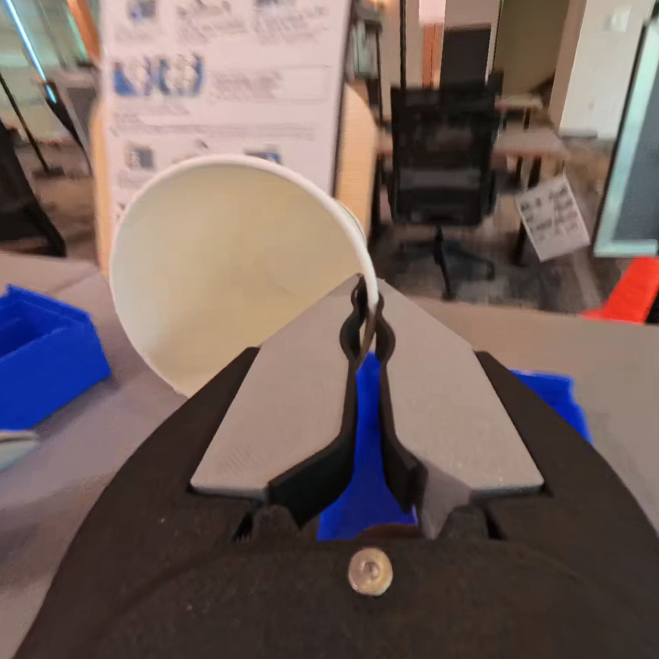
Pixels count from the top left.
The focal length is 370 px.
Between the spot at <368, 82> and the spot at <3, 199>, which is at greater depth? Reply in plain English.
The spot at <368, 82> is farther.

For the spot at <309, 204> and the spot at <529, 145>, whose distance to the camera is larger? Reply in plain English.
The spot at <529, 145> is further away.

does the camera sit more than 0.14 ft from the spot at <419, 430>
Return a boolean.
true

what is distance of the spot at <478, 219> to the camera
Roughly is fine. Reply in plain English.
Close to 6 ft.

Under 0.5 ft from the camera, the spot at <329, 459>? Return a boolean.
true

